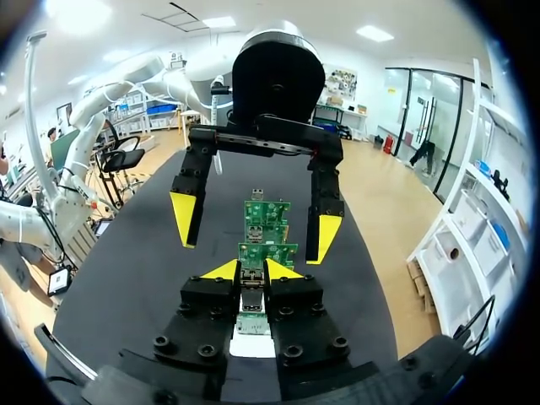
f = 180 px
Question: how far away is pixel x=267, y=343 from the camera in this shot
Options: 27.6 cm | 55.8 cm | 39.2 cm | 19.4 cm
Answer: 19.4 cm

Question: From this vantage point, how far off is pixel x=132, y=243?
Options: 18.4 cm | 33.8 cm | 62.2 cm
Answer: 33.8 cm

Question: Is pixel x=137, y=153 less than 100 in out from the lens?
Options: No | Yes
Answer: Yes

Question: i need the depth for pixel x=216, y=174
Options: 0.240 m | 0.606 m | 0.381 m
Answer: 0.606 m

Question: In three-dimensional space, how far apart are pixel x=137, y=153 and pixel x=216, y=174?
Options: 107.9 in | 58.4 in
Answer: 58.4 in

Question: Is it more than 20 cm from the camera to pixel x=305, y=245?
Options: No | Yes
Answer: Yes

